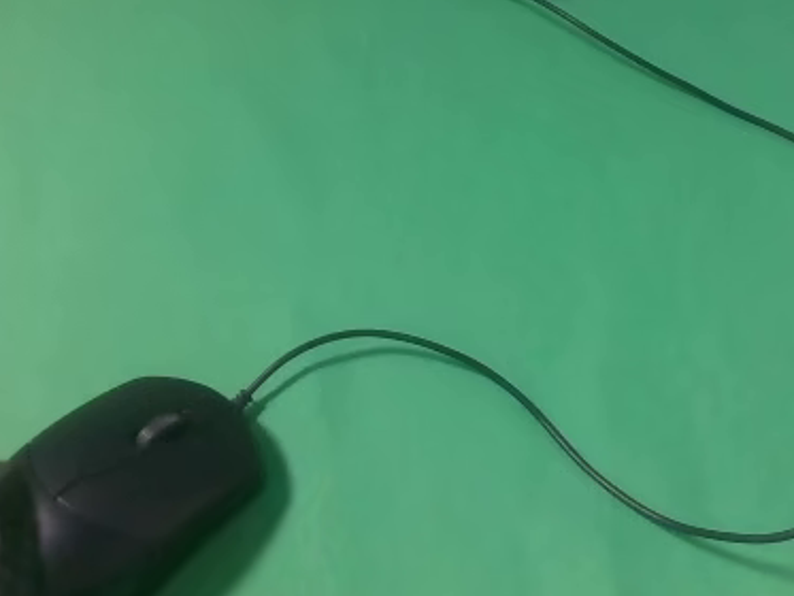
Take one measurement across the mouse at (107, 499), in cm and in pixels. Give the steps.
Physical size ≈ 5.9 cm
Edges: (42, 433), (175, 568)
Size in pixels = sqrt((175 - 42)^2 + (568 - 433)^2) = 190 px
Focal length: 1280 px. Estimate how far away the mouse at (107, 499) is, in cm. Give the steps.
Depth = focal length * physical size / size in pixels = 1280 * 5.9 / 190 = 39.7 cm
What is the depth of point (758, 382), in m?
0.42
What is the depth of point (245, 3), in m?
0.58
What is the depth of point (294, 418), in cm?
42.6
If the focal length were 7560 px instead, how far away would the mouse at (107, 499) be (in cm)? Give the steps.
Depth = focal length * physical size / size in pixels = 7560 * 5.9 / 190 = 234.8 cm
